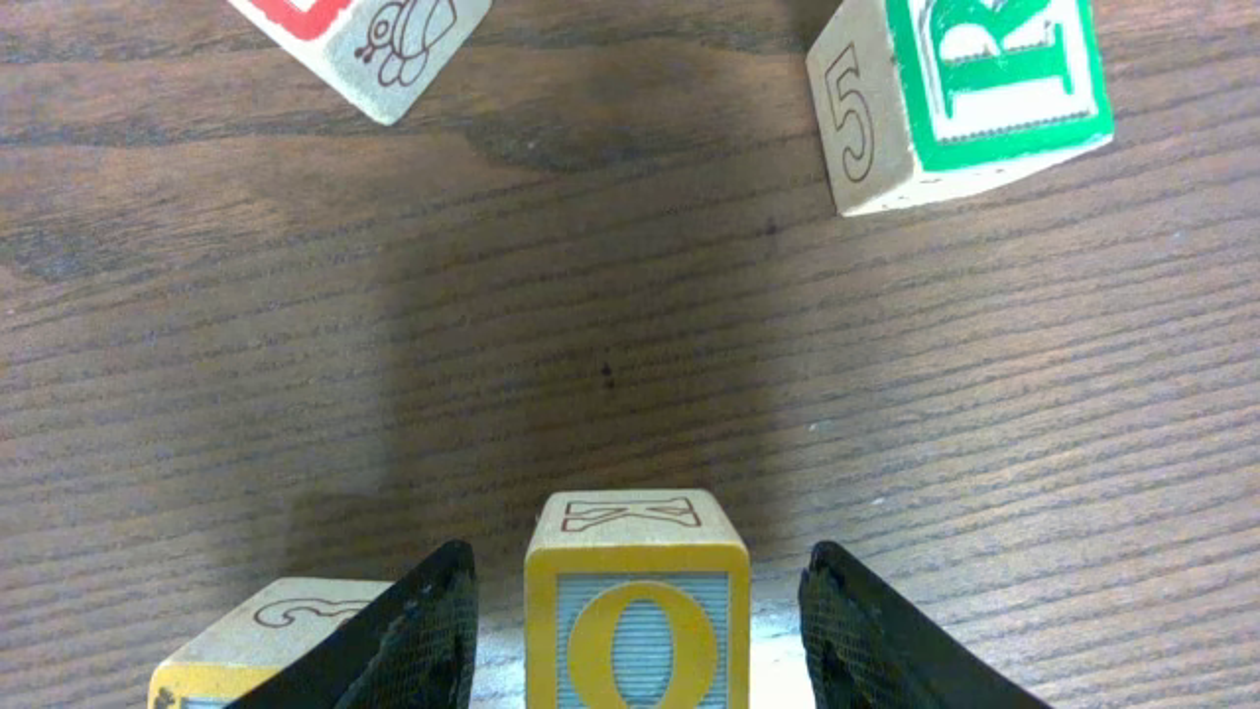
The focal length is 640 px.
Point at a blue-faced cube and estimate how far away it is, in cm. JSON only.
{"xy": [636, 560], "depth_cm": 8.4}
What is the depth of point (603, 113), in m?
0.111
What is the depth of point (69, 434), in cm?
10.9
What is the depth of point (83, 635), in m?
0.110
